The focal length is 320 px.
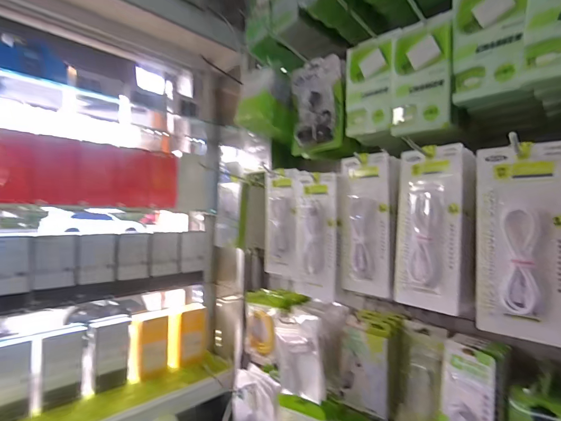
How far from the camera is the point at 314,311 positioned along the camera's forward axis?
71.1 cm

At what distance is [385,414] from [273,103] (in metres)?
0.629

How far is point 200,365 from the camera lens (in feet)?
3.275

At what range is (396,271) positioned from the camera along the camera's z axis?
1.439ft

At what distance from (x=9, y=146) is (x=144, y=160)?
291 millimetres

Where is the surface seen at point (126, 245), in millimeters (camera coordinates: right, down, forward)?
(-440, 100, 899)

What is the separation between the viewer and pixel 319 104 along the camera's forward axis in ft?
2.049

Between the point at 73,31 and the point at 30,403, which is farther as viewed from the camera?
the point at 73,31

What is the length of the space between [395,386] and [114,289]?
74.4 centimetres

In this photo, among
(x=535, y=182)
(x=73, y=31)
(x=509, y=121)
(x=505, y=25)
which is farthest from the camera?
(x=73, y=31)

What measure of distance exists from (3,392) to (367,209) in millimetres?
889

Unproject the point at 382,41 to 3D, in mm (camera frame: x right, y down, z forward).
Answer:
(170, -281, 525)

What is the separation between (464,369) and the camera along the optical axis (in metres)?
0.491

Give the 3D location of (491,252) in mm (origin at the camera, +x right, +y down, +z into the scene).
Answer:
(240, 47, 359)

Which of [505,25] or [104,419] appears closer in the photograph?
[505,25]

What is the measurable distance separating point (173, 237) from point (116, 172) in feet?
0.827

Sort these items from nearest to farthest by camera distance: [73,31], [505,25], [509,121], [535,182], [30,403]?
[535,182] → [505,25] → [509,121] → [30,403] → [73,31]

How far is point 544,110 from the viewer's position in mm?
409

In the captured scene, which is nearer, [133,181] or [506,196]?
[506,196]

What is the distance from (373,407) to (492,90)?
0.556 meters

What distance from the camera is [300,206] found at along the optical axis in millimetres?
550

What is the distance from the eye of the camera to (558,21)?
0.335 m

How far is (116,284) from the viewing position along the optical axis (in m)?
0.880
